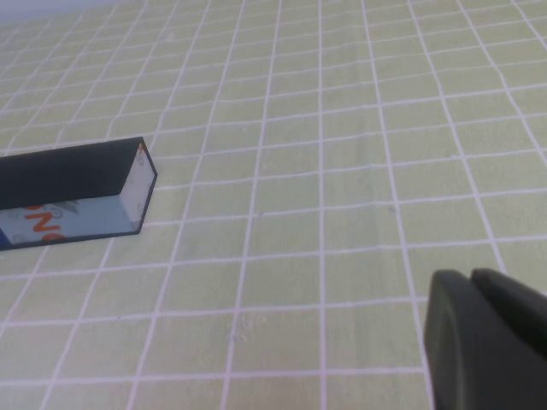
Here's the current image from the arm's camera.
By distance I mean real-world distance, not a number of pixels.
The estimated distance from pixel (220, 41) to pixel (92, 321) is 42.0 centimetres.
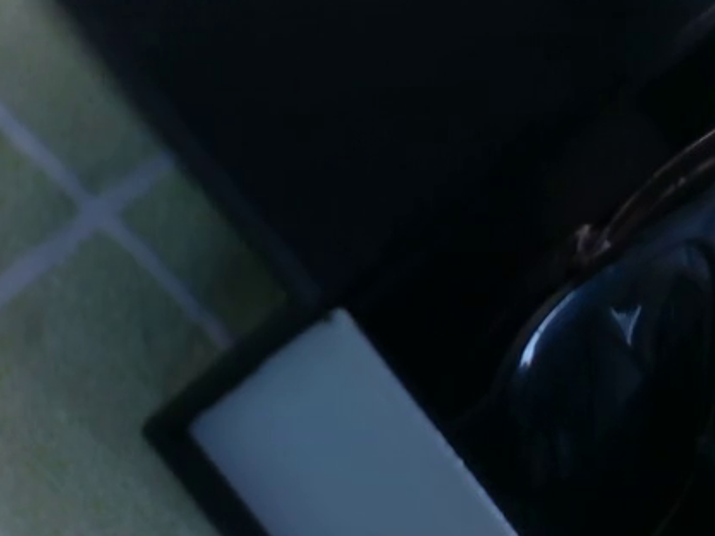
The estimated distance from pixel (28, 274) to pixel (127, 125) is 2.9 centimetres.
